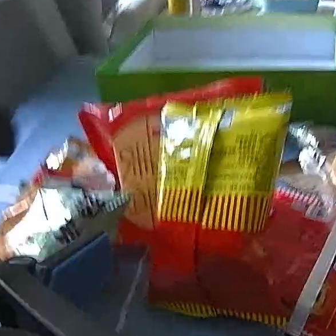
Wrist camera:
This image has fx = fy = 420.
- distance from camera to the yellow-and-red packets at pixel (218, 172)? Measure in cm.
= 24.8
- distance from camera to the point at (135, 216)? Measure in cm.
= 29.7
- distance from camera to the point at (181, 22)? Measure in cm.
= 59.3
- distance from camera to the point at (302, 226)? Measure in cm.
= 27.9
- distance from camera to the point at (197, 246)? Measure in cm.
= 23.9
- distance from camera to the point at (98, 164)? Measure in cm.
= 37.3
